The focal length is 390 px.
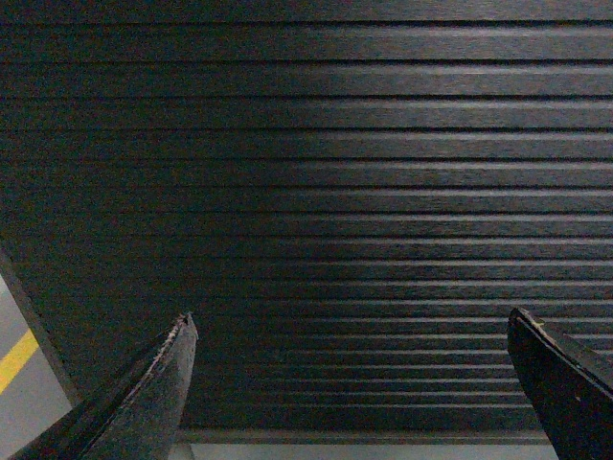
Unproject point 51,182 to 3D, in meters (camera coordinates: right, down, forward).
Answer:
(-0.203, -0.041, 0.290)

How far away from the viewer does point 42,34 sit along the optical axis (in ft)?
0.788

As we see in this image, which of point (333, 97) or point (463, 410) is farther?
point (463, 410)

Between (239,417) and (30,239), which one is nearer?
(30,239)

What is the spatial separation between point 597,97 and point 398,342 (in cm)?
25.4

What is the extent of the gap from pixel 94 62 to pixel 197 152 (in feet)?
0.277

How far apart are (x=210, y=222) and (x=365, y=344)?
0.189 m

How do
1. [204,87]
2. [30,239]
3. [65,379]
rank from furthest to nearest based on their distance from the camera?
[65,379] > [30,239] > [204,87]

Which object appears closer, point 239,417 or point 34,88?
point 34,88

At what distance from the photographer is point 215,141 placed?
0.898 feet

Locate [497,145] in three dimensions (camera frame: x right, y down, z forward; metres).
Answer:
(0.130, -0.066, 0.275)

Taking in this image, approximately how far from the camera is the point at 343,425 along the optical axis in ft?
1.439

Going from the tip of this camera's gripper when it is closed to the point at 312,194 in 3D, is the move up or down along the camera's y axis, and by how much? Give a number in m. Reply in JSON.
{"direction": "up", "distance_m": 0.055}

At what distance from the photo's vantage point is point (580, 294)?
340 millimetres

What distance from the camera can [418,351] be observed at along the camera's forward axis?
1.242ft

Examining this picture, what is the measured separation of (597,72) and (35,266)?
1.492 ft

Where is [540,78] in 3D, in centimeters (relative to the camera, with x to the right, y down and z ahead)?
(14.9, -10.6, 25.4)

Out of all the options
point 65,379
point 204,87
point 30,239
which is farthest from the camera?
point 65,379

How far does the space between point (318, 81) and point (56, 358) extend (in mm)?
365

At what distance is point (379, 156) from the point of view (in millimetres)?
279

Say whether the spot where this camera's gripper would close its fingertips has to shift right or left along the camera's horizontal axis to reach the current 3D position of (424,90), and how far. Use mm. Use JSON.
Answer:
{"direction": "right", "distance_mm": 64}

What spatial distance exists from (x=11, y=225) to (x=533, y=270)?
1.425 feet

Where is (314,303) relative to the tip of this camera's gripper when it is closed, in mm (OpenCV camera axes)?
(-11, 38, 249)

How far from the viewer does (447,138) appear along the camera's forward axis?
27.4 centimetres

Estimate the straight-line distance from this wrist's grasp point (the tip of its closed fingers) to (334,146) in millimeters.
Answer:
195

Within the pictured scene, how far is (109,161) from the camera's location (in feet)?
0.925

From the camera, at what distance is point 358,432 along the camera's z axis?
1.459 feet
